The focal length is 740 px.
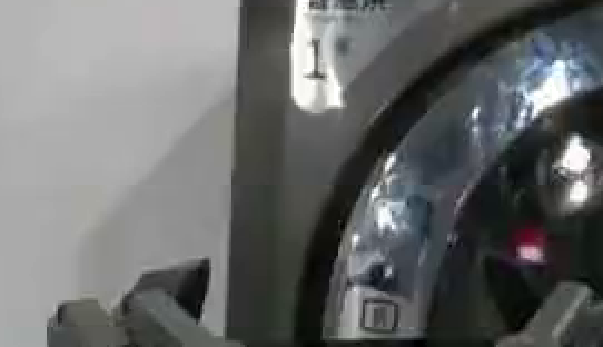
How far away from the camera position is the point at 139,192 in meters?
1.27

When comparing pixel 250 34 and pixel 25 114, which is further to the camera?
pixel 25 114

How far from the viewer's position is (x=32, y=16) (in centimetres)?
130.6

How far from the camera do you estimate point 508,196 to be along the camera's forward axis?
58.5 cm

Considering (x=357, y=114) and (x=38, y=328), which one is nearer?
(x=357, y=114)

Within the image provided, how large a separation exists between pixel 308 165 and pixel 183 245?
2.450 feet

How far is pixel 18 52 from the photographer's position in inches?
51.03

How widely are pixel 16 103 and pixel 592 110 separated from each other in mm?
1017

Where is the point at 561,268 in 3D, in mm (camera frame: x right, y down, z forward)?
(214, 77, 606)

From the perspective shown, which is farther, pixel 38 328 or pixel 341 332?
pixel 38 328

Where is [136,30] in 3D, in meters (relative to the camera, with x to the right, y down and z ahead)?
(-0.295, -0.259, 1.311)

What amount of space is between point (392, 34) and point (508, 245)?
0.639 feet

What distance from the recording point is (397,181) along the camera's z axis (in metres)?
0.56

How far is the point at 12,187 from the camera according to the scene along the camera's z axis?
1.26 metres

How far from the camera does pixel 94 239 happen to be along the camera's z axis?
4.131 feet

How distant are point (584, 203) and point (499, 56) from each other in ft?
0.48

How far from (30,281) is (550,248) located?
0.92 meters

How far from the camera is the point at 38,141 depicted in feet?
4.19

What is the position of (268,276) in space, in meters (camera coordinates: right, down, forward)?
(-0.024, 0.076, 0.558)

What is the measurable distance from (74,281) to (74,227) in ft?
0.29

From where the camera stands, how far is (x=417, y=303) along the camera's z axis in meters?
0.55
